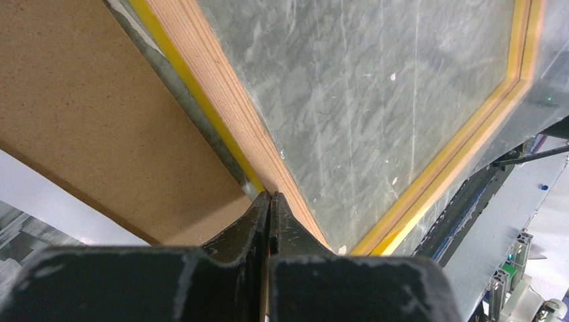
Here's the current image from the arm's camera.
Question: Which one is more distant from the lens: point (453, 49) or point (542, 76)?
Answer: point (542, 76)

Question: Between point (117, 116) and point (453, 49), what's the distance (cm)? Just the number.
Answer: 26.1

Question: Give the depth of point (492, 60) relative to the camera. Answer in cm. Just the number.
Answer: 29.6

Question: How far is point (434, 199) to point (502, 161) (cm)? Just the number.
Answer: 21.9

